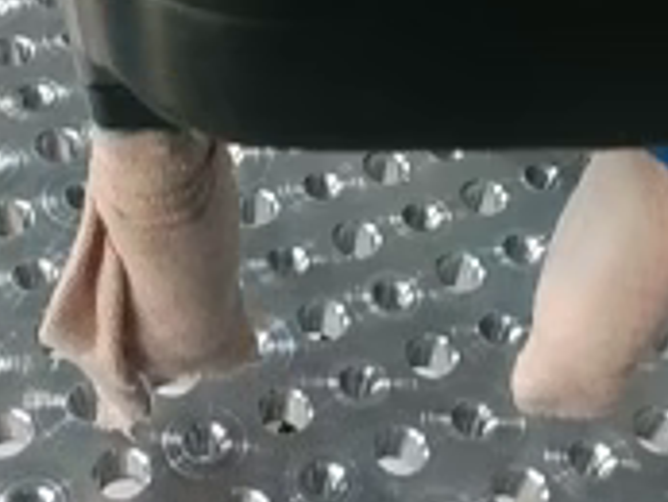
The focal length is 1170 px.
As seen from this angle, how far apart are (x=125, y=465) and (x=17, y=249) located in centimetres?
4.8

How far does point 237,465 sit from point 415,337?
1.58 inches

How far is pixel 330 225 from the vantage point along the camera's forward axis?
0.22 m

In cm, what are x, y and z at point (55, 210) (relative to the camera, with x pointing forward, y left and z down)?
(21.5, 5.1, -0.7)

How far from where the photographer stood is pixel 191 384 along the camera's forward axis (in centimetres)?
19.5

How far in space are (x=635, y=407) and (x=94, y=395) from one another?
91 millimetres

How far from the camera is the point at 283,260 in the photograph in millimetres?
215

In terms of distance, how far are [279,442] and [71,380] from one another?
3.6 centimetres

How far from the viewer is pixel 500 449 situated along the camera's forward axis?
0.19 meters

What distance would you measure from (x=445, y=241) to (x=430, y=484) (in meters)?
0.05

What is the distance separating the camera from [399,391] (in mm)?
198

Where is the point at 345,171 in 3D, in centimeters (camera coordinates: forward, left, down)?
(22.9, -0.2, -1.5)

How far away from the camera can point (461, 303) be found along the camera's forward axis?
211mm

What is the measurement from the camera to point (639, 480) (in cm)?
19.2

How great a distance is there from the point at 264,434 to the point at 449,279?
0.05m

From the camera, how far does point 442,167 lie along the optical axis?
0.762 feet

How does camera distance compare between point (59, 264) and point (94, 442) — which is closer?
point (94, 442)

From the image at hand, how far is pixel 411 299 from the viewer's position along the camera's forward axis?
211 millimetres

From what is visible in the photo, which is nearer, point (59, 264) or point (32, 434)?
point (32, 434)

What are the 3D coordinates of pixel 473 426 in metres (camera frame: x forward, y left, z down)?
(0.196, -0.023, 0.029)
